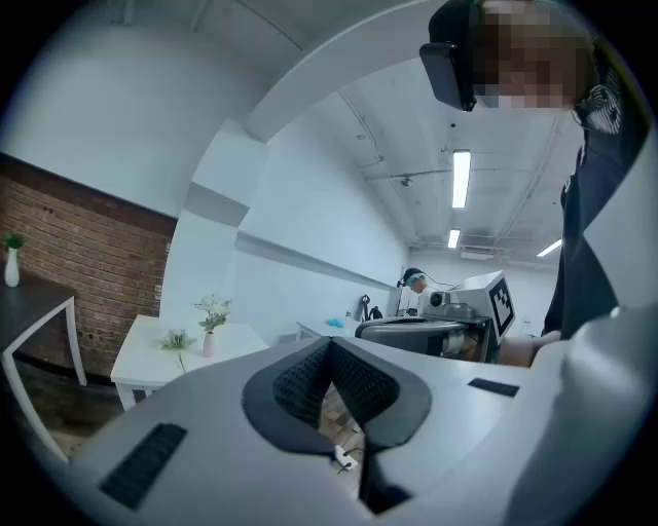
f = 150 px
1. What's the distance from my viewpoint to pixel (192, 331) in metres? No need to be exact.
~0.7 m.
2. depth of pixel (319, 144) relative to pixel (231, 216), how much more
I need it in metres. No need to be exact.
~0.6 m.
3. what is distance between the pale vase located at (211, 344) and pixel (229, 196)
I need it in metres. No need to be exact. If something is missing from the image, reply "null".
~0.9 m.
